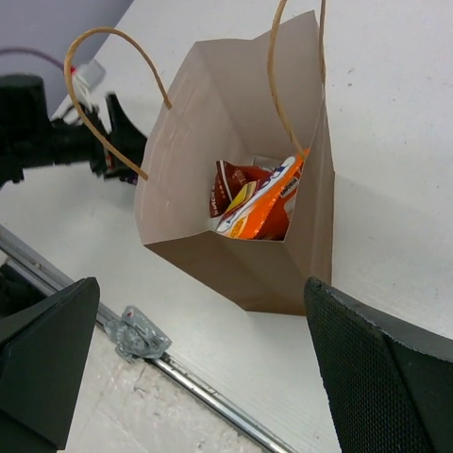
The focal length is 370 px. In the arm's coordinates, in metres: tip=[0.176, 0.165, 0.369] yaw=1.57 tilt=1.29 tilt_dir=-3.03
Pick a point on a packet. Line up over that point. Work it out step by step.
Packet: pixel (258, 214)
Where the gripper would land: (309, 350)
Error right in the image ≈ -0.003 m
Error up in the image ≈ 0.084 m
Image right, in the arm's axes = (cos(yaw), sin(yaw)) = (cos(1.57), sin(1.57)) = (0.001, 1.000)
Image up, in the arm's axes = (-sin(yaw), cos(yaw)) = (-1.000, 0.001)
Move = error right × image right + error up × image up = -0.003 × (0.001, 1.000) + 0.084 × (-1.000, 0.001) = (-0.084, -0.003) m
Target = tip + move = (0.176, 0.165) + (-0.084, -0.003) = (0.092, 0.162) m
Distance to move = √((-0.084)² + (-0.003)²) = 0.084 m
Lined up already (within 0.02 m)? 0.084 ≥ 0.02, so no
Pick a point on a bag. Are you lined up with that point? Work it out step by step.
Bag: pixel (220, 115)
Where the gripper would land: (309, 350)
Error right in the image ≈ -0.045 m
Error up in the image ≈ 0.224 m
Image right, in the arm's axes = (cos(yaw), sin(yaw)) = (cos(1.57), sin(1.57)) = (0.001, 1.000)
Image up, in the arm's axes = (-sin(yaw), cos(yaw)) = (-1.000, 0.001)
Move = error right × image right + error up × image up = -0.045 × (0.001, 1.000) + 0.224 × (-1.000, 0.001) = (-0.224, -0.045) m
Target = tip + move = (0.176, 0.165) + (-0.224, -0.045) = (-0.048, 0.120) m
Distance to move = √((-0.224)² + (-0.045)²) = 0.228 m
Lined up (within 0.02 m)? 0.228 ≥ 0.02, so no
